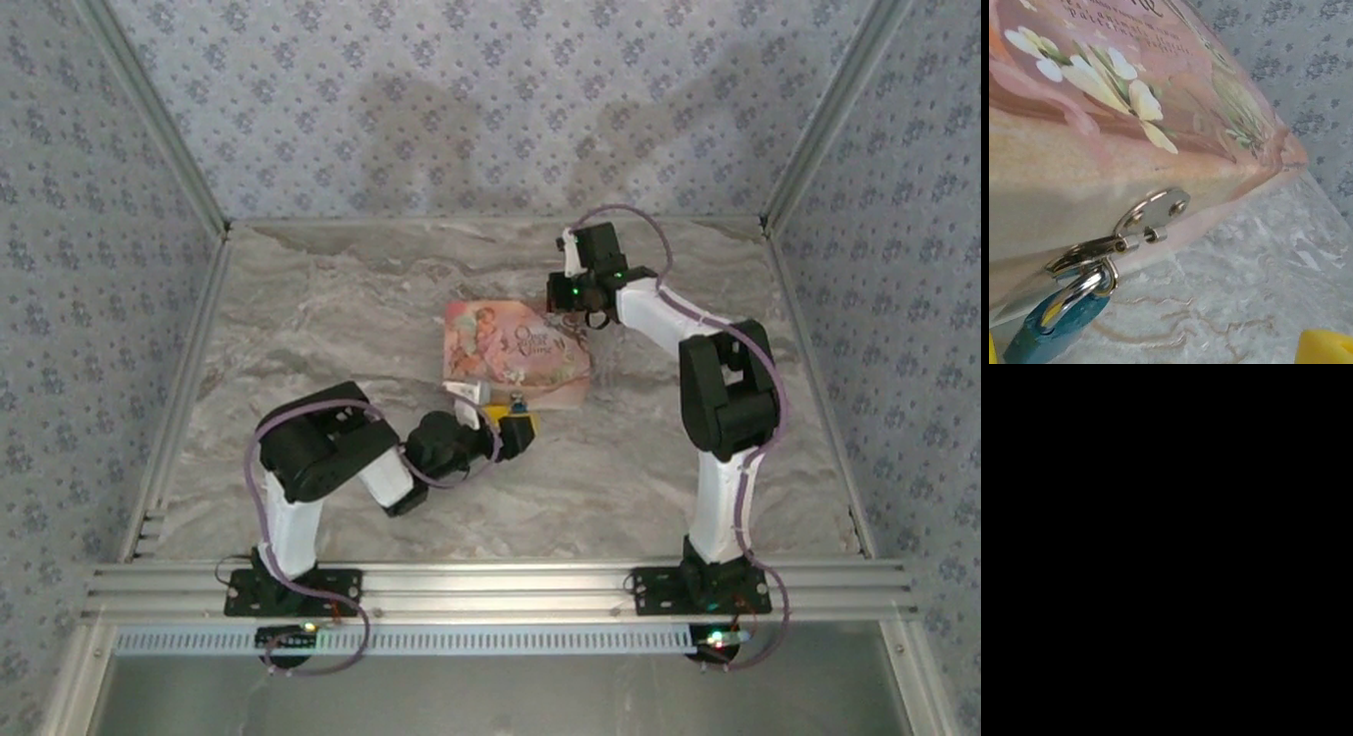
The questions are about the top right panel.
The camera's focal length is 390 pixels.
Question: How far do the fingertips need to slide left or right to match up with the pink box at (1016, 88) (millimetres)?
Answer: Close to 19mm to the left.

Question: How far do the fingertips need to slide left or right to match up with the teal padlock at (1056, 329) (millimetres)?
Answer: Close to 23mm to the left.

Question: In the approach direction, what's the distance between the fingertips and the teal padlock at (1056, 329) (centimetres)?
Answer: Roughly 0.7cm.

